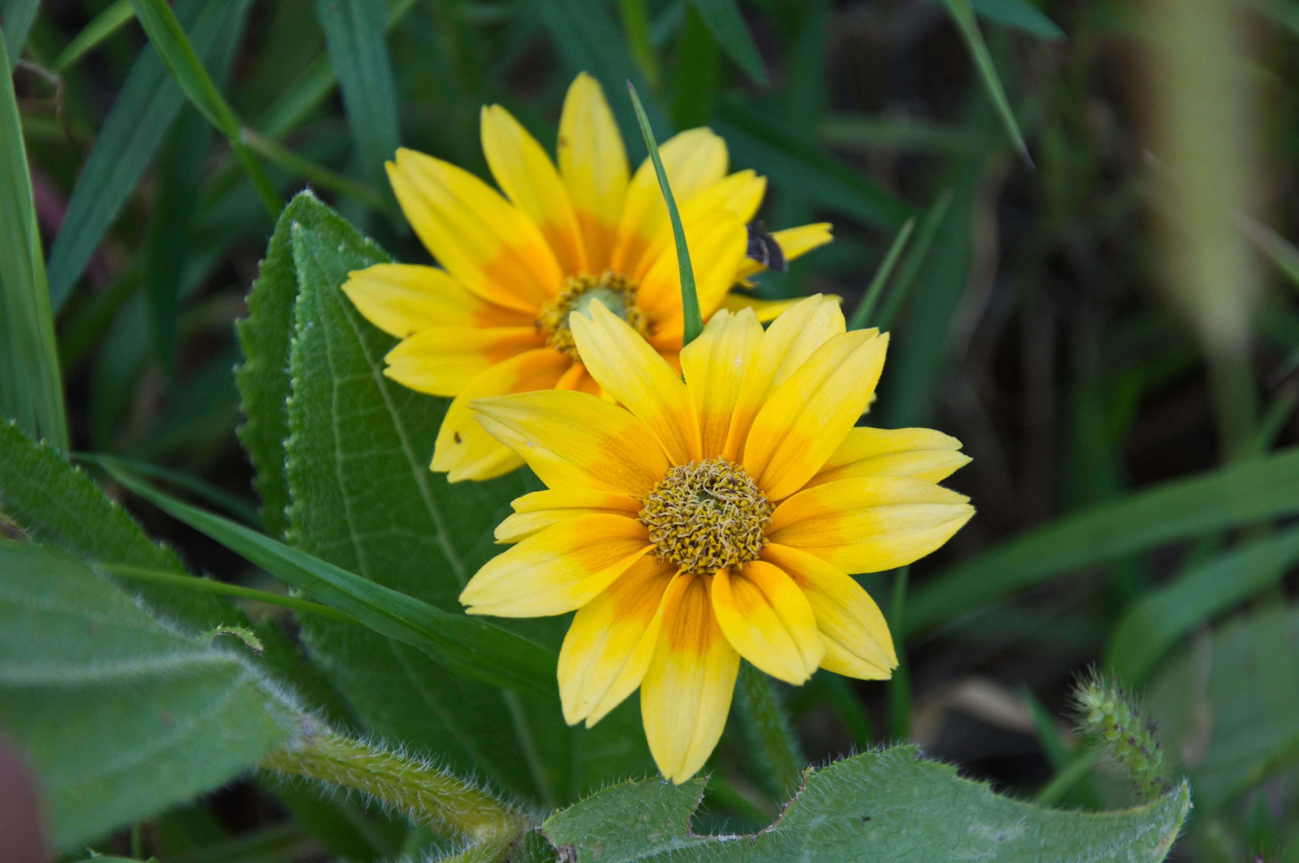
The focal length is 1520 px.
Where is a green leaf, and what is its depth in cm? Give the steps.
Pixel: (413, 545)
Endpoints: (304, 196), (527, 794)
Span in the image = √((527 - 304)² + (794 - 196)²) = 638 px
Real span ≈ 11.9 cm
Distance from the camera = focal length × real span / span in the image = 1520 × 11.9 / 638 = 28.4 cm
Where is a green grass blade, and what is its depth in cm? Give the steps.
Pixel: (374, 602)
Endpoints: (105, 465), (553, 684)
Span in the image = √((553 - 105)² + (684 - 465)²) = 499 px
Real span ≈ 8.2 cm
Distance from the camera = focal length × real span / span in the image = 1520 × 8.2 / 499 = 25.0 cm
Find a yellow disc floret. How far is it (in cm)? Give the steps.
Pixel: (707, 516)
Endpoints: (638, 515), (771, 517)
Span in the image = √((771 - 638)² + (517 - 515)²) = 133 px
Real span ≈ 2.1 cm
Distance from the camera = focal length × real span / span in the image = 1520 × 2.1 / 133 = 24.0 cm
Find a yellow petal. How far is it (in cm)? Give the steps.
Pixel: (870, 521)
Endpoints: (766, 529), (972, 514)
Span in the image = √((972 - 766)² + (529 - 514)²) = 207 px
Real span ≈ 3.1 cm
Distance from the camera = focal length × real span / span in the image = 1520 × 3.1 / 207 = 22.8 cm
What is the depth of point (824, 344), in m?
0.237
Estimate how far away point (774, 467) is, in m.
0.244
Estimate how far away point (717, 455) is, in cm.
25.1
